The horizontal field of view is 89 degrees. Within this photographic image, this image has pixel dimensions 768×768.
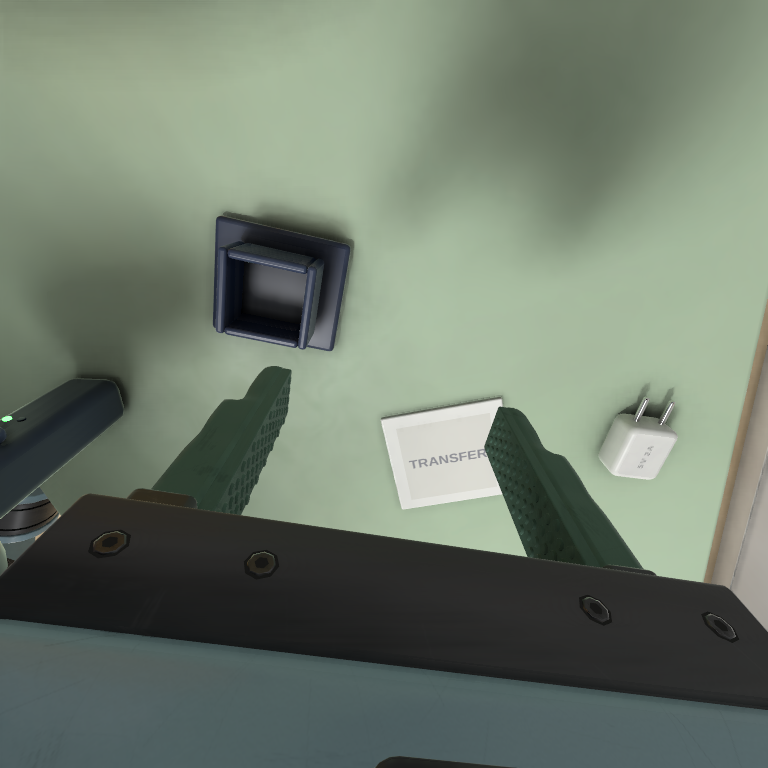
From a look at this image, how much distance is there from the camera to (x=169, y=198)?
22.7 centimetres

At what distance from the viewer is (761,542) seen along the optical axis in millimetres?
970

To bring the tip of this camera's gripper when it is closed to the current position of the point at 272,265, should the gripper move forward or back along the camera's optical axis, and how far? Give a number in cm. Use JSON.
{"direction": "forward", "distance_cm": 5.3}

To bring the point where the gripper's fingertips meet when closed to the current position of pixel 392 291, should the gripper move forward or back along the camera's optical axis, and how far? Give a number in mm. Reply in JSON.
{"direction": "forward", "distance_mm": 99}

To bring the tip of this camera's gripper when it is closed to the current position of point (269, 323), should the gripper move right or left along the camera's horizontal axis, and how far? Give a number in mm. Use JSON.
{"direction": "left", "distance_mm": 74}

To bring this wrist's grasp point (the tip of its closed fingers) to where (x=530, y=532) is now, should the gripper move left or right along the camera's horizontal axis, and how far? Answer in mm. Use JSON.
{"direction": "right", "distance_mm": 38}

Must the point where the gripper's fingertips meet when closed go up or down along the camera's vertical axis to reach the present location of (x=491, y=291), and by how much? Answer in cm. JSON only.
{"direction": "up", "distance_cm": 7.0}

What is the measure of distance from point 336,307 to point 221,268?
0.232 feet

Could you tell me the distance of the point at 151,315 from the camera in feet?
0.844

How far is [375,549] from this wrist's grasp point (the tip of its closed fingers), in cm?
9.2

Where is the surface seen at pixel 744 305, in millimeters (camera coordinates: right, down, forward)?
(237, -52, 255)

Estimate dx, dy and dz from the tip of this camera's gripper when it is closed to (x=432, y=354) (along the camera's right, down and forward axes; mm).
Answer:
(30, -31, 117)

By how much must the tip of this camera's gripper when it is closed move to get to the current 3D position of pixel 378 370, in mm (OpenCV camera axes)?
(-7, -20, 122)

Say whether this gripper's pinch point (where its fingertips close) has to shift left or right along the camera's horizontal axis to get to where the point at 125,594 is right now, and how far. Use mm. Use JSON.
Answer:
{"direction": "left", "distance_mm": 35}

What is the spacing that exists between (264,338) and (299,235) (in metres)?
0.065

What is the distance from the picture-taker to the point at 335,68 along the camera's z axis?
0.660ft

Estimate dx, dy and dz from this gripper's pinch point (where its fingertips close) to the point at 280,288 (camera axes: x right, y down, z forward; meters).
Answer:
(-0.068, -0.069, 0.090)

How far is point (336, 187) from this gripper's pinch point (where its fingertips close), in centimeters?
14.7

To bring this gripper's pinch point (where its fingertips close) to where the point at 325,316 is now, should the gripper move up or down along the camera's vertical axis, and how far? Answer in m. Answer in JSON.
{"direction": "up", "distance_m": 0.053}

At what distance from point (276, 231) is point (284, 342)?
0.216ft
